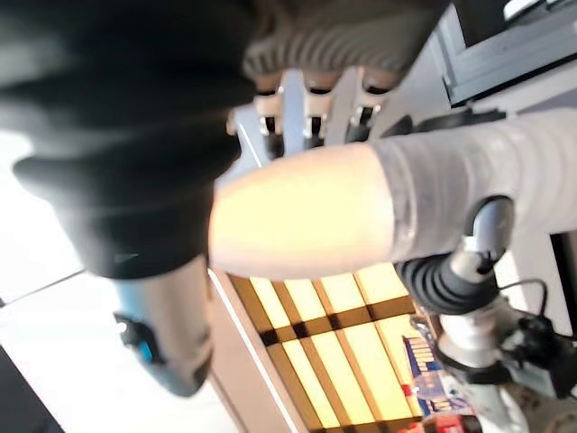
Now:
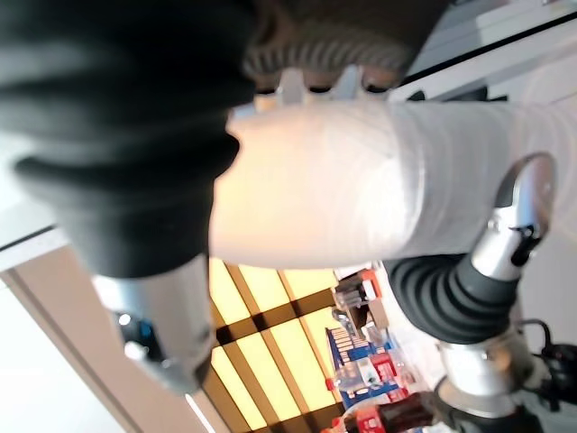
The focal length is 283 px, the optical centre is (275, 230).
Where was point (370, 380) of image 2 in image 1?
[451, 391]
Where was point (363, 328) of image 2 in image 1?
hidden
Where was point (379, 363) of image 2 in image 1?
hidden
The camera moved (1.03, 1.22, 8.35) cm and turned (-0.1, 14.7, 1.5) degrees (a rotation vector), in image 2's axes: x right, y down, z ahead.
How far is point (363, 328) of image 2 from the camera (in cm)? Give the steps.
Same point in image 1: hidden, so can't triangulate
Depth by eye: about 92.5 cm
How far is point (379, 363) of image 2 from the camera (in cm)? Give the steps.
Same point in image 1: hidden, so can't triangulate
Depth by eye: about 79.5 cm
